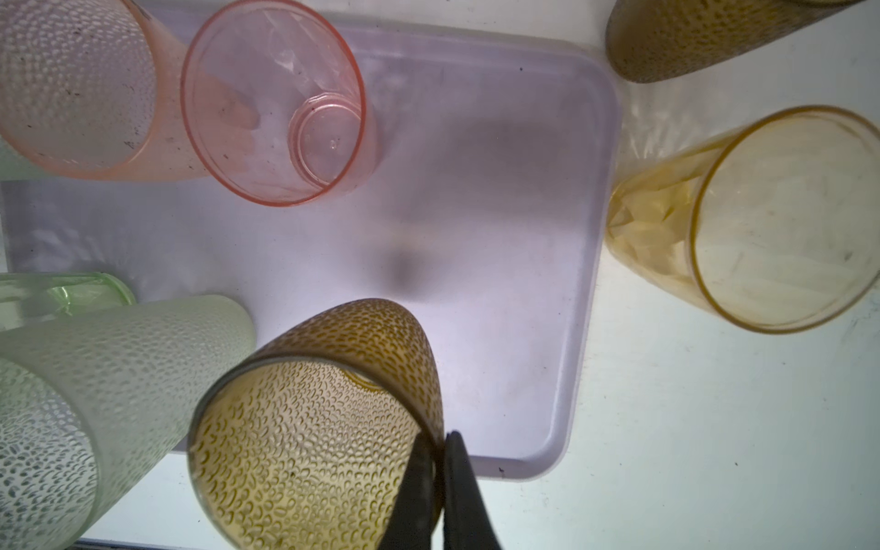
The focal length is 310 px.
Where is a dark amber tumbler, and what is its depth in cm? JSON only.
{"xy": [314, 429], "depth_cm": 12.6}
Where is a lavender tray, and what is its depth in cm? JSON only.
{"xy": [475, 239], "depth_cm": 20.6}
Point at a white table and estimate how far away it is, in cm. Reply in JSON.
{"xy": [714, 429], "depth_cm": 23.2}
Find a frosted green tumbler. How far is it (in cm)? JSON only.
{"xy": [95, 381], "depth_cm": 11.1}
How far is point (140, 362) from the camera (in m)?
0.128
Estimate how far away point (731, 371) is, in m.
0.224
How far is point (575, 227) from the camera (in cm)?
20.5
